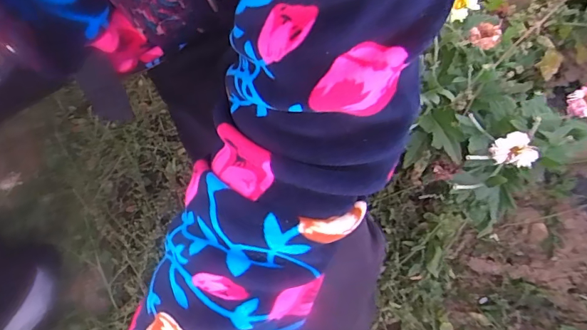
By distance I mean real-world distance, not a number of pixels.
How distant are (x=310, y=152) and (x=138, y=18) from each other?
10.3cm

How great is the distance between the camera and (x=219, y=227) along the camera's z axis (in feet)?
0.66

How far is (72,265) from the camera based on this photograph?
0.56 m

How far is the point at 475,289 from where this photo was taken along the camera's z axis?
0.68 m

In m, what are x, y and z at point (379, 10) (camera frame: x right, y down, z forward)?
(0.029, -0.055, 0.160)

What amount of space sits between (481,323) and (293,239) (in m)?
0.52

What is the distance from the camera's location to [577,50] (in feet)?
1.90

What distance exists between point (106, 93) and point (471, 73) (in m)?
0.31

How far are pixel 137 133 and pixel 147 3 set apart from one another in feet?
1.62

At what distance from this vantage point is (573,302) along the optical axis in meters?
0.65

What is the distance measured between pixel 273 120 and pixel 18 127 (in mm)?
576

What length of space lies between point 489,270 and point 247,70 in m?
0.59

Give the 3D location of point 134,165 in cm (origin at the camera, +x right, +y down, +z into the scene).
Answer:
(-24.1, 0.1, 62.1)

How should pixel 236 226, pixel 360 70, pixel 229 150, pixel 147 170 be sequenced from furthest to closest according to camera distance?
pixel 147 170 → pixel 229 150 → pixel 236 226 → pixel 360 70

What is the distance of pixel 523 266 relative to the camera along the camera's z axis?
0.68m

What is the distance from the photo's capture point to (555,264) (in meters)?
0.69

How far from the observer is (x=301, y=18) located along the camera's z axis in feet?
0.53

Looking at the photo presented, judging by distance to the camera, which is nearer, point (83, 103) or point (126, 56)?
point (126, 56)

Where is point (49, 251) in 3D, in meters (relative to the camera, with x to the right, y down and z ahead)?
(-0.333, 0.119, 0.543)

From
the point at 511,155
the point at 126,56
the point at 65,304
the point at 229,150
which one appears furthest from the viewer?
the point at 65,304

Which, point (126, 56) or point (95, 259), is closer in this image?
point (126, 56)

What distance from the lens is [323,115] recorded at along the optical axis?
19.5 centimetres

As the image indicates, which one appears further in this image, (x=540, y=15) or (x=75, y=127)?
(x=75, y=127)
